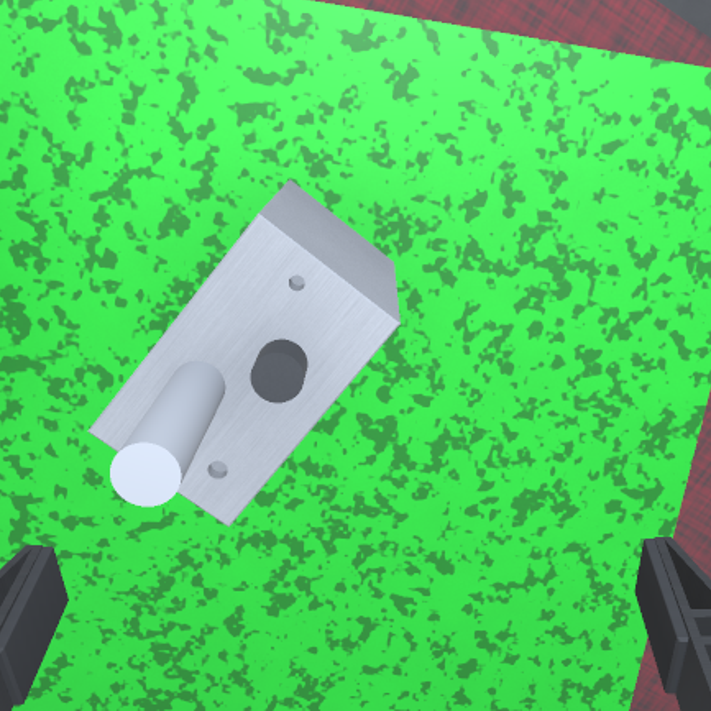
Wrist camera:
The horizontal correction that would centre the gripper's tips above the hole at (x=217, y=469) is 41 mm.
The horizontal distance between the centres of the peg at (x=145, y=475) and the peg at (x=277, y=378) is 22 mm.
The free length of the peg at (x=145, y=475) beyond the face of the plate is 51 mm.
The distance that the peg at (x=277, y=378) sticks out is 11 mm.
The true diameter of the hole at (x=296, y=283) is 4 mm.
